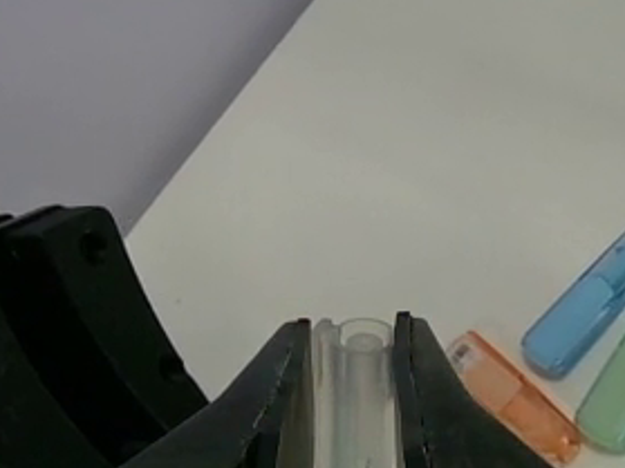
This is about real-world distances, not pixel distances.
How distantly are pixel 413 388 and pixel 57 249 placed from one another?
0.10 metres

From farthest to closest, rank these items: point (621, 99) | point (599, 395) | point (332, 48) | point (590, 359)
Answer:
point (332, 48), point (621, 99), point (590, 359), point (599, 395)

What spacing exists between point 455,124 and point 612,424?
0.23 m

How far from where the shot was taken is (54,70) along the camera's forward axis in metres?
0.65

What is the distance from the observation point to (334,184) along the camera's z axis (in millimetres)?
568

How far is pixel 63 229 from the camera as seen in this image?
192mm

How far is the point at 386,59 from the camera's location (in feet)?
1.97

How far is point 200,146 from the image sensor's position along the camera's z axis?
2.288 ft

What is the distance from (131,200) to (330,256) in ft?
0.80

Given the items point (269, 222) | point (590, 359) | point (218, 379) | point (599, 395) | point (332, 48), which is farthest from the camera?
point (332, 48)

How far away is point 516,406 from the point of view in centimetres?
39.1

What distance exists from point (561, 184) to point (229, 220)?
253 mm

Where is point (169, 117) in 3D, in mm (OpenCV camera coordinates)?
(-111, -92, 708)

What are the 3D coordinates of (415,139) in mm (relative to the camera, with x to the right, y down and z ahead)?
(64, -58, 541)

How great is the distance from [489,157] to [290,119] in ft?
0.62

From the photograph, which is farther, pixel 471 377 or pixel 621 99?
pixel 621 99

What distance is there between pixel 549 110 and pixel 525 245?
0.09 m

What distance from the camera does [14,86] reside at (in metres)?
0.64

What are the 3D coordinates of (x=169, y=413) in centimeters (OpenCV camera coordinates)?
(-3.0, 3.8, 19.1)

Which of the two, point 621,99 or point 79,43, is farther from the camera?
point 79,43

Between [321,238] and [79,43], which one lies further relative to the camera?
[79,43]

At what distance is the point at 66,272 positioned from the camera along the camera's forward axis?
188 mm

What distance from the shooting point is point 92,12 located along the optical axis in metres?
0.65
